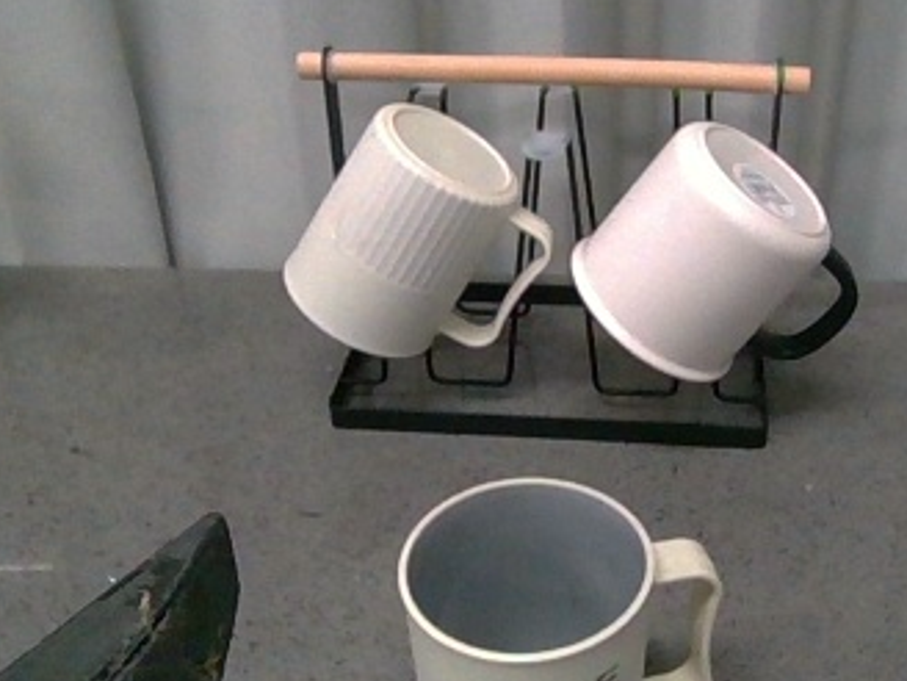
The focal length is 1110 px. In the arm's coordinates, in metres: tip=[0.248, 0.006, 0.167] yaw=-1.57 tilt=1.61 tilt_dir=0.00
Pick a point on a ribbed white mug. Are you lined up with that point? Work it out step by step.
Ribbed white mug: at (529, 574)
Where the gripper would land if lowered straight down: below the image
Offset right in the image ≈ -0.032 m
Offset up in the image ≈ 0.242 m
Image right, in the arm's axes = (cos(yaw), sin(yaw)) = (cos(-1.57), sin(-1.57)) = (0.001, -1.000)
Image up, in the arm's axes = (-sin(yaw), cos(yaw)) = (1.000, 0.001)
Move = offset right × image right + offset up × image up = -0.032 × (0.001, -1.000) + 0.242 × (1.000, 0.001) = (0.242, 0.032) m
Target = tip + move = (0.248, 0.006) + (0.242, 0.032) = (0.490, 0.038) m
Length of the move = √(0.242² + 0.032²) = 0.244 m
Lined up (within 0.02 m)? 0.244 ≥ 0.02, so no
